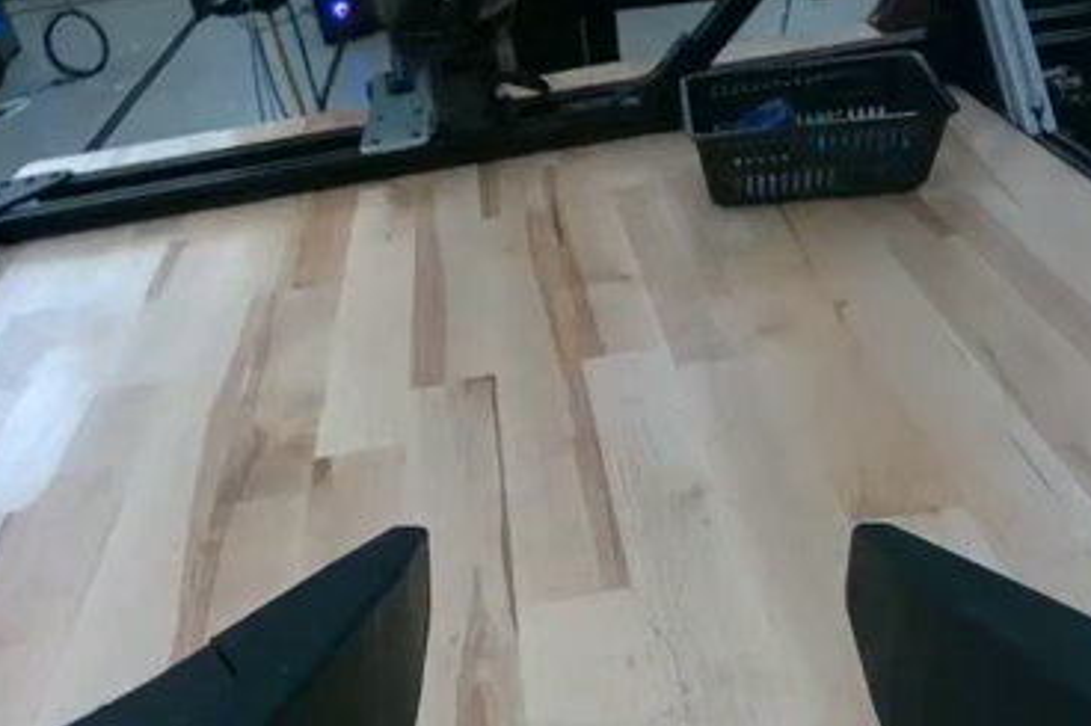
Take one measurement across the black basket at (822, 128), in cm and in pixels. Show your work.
Physical span: about 14.3 cm
Opposite edges: (696, 143), (946, 116)
Apparent span = sqrt((946 - 696)^2 + (143 - 116)^2) = 251 px
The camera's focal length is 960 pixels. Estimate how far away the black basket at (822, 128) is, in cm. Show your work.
Distance from the camera = focal length * physical span / apparent span = 960 * 14.3 / 251 = 54.7 cm
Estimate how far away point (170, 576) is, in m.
0.394
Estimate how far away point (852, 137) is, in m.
0.559
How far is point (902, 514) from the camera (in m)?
0.366
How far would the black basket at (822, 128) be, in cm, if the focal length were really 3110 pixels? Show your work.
Distance from the camera = focal length * physical span / apparent span = 3110 * 14.3 / 251 = 177.2 cm
